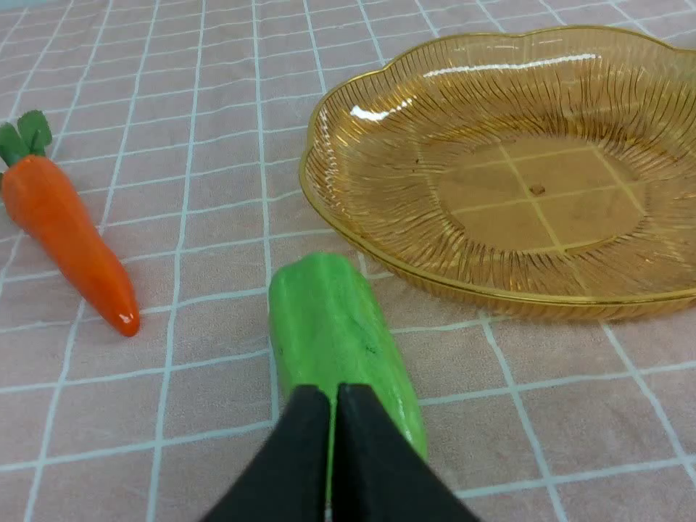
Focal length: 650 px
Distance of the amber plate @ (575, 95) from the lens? 16.0 inches
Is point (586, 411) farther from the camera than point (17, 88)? no
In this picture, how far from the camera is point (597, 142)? 15.3 inches
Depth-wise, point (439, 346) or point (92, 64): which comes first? point (439, 346)
